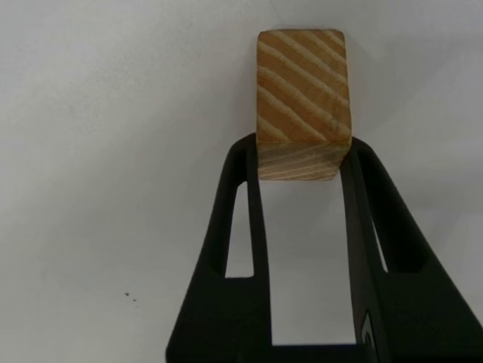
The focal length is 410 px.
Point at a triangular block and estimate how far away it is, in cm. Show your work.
Pixel: (303, 99)
Opposite edges: (256, 105), (350, 105)
Apparent size = 350 - 256 = 94 px
Real size ≈ 2.4 cm
Distance from the camera = focal length * real size / apparent size = 410 * 2.4 / 94 = 10.5 cm
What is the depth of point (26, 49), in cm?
13.7
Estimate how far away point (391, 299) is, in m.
0.073
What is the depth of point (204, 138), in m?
0.141
